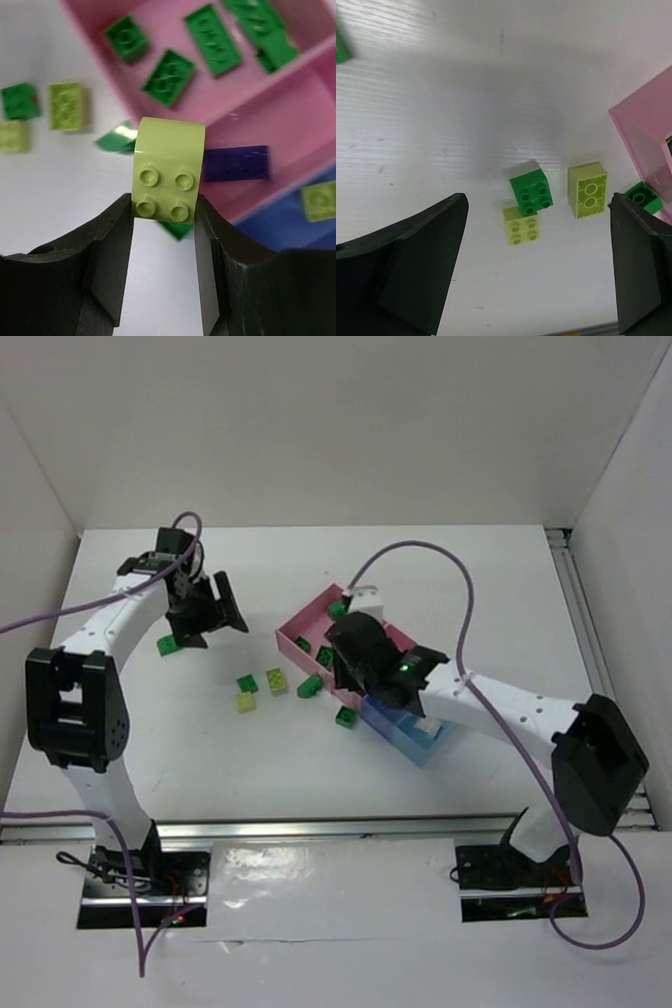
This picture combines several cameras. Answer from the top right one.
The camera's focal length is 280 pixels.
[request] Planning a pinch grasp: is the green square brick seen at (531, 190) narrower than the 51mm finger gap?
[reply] Yes
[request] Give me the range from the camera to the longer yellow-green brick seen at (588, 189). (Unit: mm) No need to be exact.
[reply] 260mm
